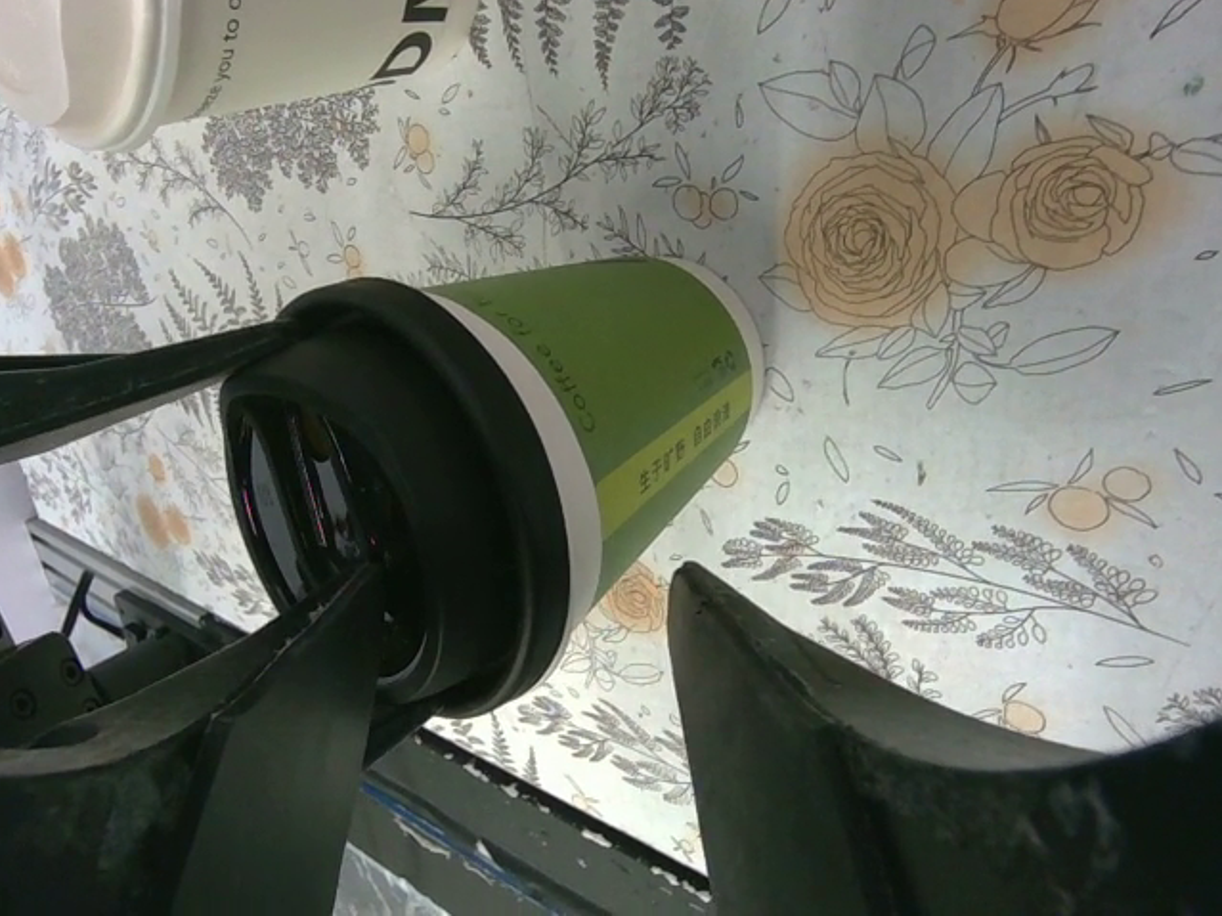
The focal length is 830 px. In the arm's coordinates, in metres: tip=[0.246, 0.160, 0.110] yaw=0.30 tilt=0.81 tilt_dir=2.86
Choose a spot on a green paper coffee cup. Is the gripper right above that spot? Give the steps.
Green paper coffee cup: at (551, 417)
Going straight down, the gripper lands at: (523, 568)
Gap right in the image ≈ 0.000 m
Gap up in the image ≈ 0.027 m
Image right, in the arm's axes = (cos(yaw), sin(yaw)) = (cos(0.30), sin(0.30)) = (0.955, 0.296)
Image up, in the arm's axes = (-sin(yaw), cos(yaw)) = (-0.296, 0.955)
Move = gap right × image right + gap up × image up = 0.000 × (0.955, 0.296) + 0.027 × (-0.296, 0.955) = (-0.008, 0.026) m
New position = tip + move = (0.246, 0.160) + (-0.008, 0.026) = (0.238, 0.186) m
Length of the move = √((-0.008)² + 0.026²) = 0.027 m
Lined up (within 0.02 m)? 0.027 ≥ 0.02, so no
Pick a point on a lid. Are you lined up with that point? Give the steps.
Lid: at (71, 54)
Going straight down, the gripper lands at: (523, 568)
Gap right in the image ≈ -0.107 m
Gap up in the image ≈ 0.084 m
Image right, in the arm's axes = (cos(yaw), sin(yaw)) = (cos(0.30), sin(0.30)) = (0.955, 0.296)
Image up, in the arm's axes = (-sin(yaw), cos(yaw)) = (-0.296, 0.955)
Move = gap right × image right + gap up × image up = -0.107 × (0.955, 0.296) + 0.084 × (-0.296, 0.955) = (-0.127, 0.049) m
New position = tip + move = (0.246, 0.160) + (-0.127, 0.049) = (0.119, 0.209) m
Length of the move = √((-0.127)² + 0.049²) = 0.136 m
Lined up (within 0.02 m)? 0.136 ≥ 0.02, so no
